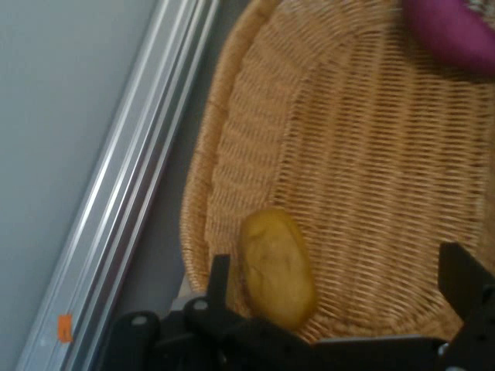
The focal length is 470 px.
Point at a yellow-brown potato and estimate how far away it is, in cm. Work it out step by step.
Position in the image: (275, 260)
Endpoints: (245, 277), (309, 262)
Apparent span = √((309 − 245)² + (277 − 262)²) = 66 px
Physical span ≈ 4.8 cm
Depth = focal length × physical span / apparent span = 470 × 4.8 / 66 = 34.2 cm
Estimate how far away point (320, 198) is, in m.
0.399
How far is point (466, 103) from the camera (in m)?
0.378
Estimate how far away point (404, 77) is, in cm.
40.4
